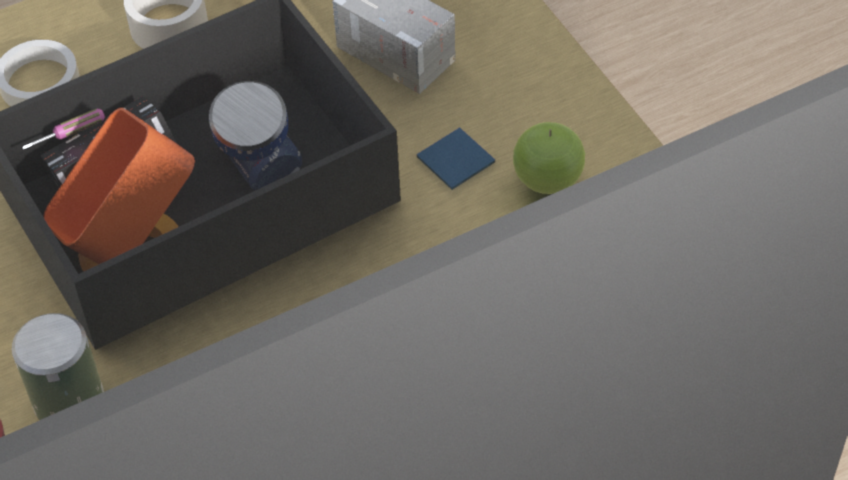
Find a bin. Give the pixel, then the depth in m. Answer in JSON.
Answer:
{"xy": [129, 194], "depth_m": 1.779}

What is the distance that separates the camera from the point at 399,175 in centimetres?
190.7

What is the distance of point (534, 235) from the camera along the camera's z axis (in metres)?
1.28

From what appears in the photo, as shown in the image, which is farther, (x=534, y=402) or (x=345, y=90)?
(x=345, y=90)

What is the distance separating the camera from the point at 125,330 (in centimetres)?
183.3

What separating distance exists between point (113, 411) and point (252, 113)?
74.4 centimetres

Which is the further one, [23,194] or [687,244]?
[23,194]

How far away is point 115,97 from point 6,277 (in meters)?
0.24

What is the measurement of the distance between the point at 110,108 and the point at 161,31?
0.499 ft

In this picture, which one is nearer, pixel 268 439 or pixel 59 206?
pixel 268 439

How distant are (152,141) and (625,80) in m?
1.67

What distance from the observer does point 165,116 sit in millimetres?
2017

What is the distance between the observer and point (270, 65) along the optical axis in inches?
80.89

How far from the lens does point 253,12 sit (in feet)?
6.48

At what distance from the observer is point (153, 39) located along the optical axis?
81.76 inches

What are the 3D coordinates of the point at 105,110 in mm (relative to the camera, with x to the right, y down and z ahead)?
(-363, -148, 1956)

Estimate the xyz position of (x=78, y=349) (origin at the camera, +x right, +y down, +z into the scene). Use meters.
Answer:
(-0.341, 0.108, 1.696)

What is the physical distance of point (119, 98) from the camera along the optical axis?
6.414 feet
